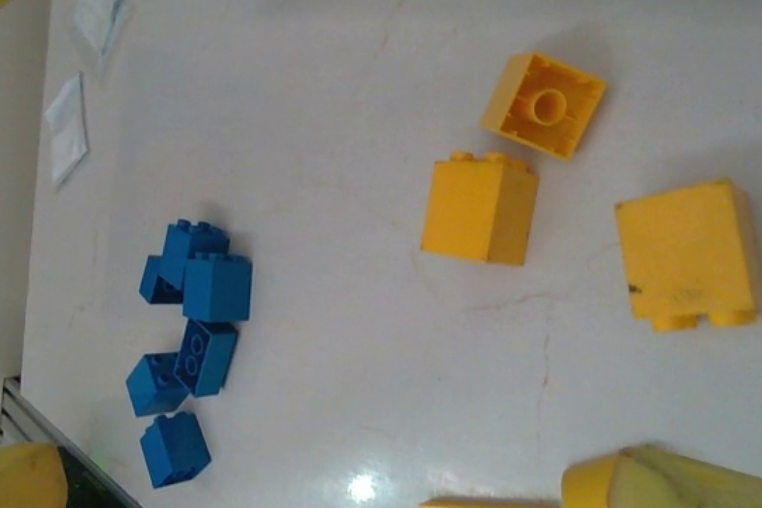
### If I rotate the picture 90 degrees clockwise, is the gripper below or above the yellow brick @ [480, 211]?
Above.

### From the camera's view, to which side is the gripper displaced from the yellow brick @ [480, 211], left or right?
Left.

